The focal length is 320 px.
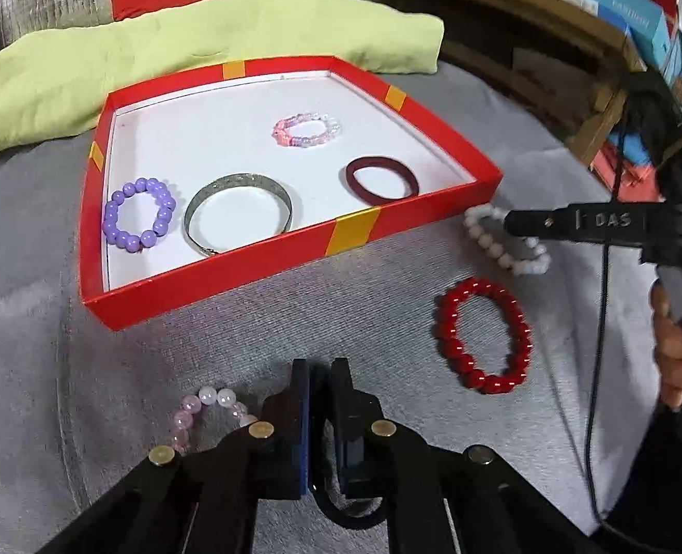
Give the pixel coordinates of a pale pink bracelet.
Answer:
[207, 406]

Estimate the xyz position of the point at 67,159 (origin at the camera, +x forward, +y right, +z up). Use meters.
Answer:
(0.200, -0.253, 0.115)

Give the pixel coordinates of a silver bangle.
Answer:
[238,213]

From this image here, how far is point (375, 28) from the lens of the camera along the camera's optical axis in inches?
13.20

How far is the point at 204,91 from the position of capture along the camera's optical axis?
0.27m

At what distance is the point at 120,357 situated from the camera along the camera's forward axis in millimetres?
120

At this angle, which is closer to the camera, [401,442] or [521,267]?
[401,442]

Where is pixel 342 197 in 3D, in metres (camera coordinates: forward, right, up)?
(0.195, 0.001, 0.050)

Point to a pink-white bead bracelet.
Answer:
[308, 131]

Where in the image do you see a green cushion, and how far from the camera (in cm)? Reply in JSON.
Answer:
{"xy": [160, 51], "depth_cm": 23.9}

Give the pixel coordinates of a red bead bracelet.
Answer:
[483, 335]

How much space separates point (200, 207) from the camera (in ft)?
0.57

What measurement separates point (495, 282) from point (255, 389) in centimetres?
15.0

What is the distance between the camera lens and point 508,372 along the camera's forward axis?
0.14 metres

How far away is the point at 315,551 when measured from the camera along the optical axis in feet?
0.29

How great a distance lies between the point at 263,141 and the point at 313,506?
23.5 cm

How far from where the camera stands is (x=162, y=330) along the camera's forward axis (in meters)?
0.13

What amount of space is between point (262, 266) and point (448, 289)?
0.10 metres

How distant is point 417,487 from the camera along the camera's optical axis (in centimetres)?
5.6

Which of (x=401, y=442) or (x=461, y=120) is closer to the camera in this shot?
(x=401, y=442)

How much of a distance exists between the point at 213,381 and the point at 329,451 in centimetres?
5.8

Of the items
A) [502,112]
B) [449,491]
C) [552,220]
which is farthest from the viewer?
[502,112]

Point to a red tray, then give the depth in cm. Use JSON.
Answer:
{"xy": [229, 270], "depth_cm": 13.9}
